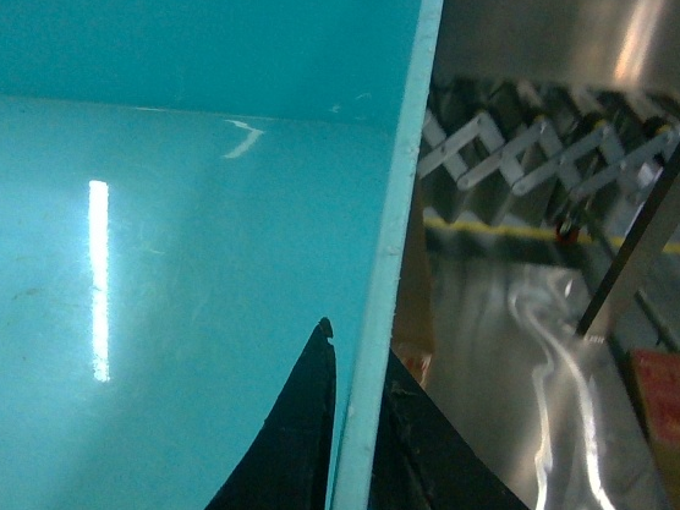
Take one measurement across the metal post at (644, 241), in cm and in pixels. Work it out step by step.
True span ≈ 5.7 cm
Edge pixels: (629, 233), (660, 250)
Span in the image = √((660 - 629)² + (250 - 233)²) = 35 px
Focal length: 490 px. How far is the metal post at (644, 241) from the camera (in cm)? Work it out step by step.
Depth = focal length · true span / span in the image = 490 · 5.7 / 35 = 79.8 cm
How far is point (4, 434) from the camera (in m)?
0.159
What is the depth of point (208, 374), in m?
0.161
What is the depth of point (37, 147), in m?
0.202
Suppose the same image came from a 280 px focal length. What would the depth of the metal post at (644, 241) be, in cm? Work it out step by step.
Depth = focal length · true span / span in the image = 280 · 5.7 / 35 = 45.6 cm
